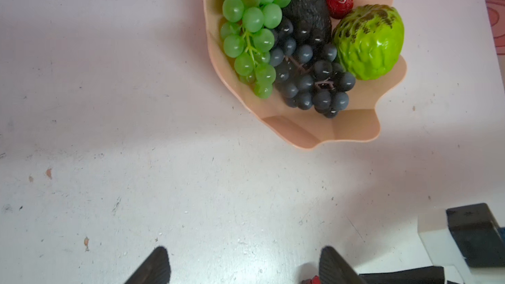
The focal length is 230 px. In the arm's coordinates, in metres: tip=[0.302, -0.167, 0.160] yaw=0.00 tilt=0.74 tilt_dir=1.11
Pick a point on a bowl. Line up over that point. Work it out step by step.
Bowl: pixel (322, 133)
Going straight down, the gripper lands at: (184, 212)
Offset right in the picture ~ 0.132 m
Offset up in the picture ~ 0.074 m
Picture right, in the arm's axes = (cos(yaw), sin(yaw)) = (cos(0.00), sin(0.00)) = (1.000, 0.000)
Picture up, in the arm's axes = (-sin(yaw), cos(yaw)) = (0.000, 1.000)
Move = offset right * picture right + offset up * picture up = 0.132 * (1.000, 0.000) + 0.074 * (0.000, 1.000) = (0.132, 0.074) m
Goal = tip + move = (0.302, -0.167) + (0.132, 0.074) = (0.434, -0.093) m
Distance to move = sqrt(0.132**2 + 0.074**2) = 0.151 m
Lined up already (within 0.02 m)? 0.151 >= 0.02, so no
